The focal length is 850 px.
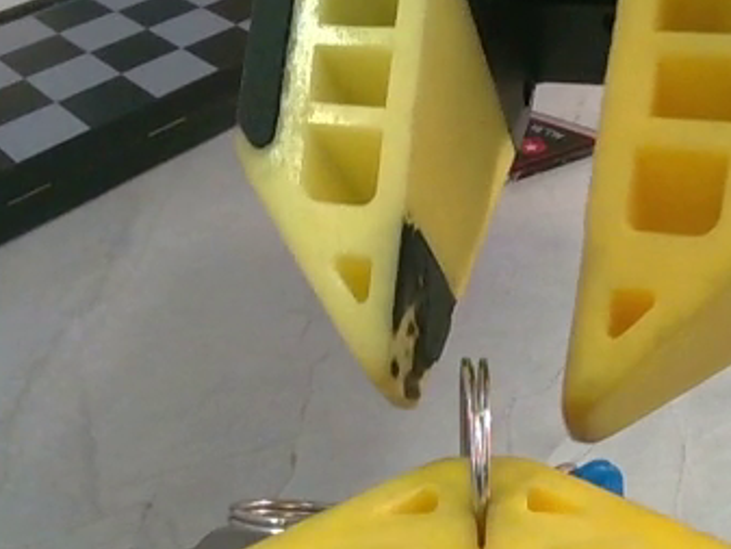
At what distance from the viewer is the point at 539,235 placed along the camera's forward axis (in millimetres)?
420

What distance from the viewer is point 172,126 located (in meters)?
0.489

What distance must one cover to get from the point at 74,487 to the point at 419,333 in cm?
26.9

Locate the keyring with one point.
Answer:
[476,413]

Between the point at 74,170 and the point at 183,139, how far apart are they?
64mm

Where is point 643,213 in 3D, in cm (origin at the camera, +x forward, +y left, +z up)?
(9.9, -3.3, 0.7)

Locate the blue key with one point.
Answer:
[597,476]

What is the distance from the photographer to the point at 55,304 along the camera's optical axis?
1.388ft

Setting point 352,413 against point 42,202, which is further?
point 42,202

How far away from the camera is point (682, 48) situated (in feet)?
0.305

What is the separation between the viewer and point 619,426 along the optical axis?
0.100 m

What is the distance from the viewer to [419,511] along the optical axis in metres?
0.084

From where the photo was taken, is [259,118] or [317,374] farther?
[317,374]

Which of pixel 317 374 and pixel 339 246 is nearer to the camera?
pixel 339 246

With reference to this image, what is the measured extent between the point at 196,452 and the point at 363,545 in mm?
286

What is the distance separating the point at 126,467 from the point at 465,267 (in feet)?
0.835

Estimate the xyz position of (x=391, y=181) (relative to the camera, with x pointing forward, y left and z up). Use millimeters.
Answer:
(107, -3, 12)

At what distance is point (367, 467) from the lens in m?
0.334

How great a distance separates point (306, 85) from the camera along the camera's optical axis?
0.369ft
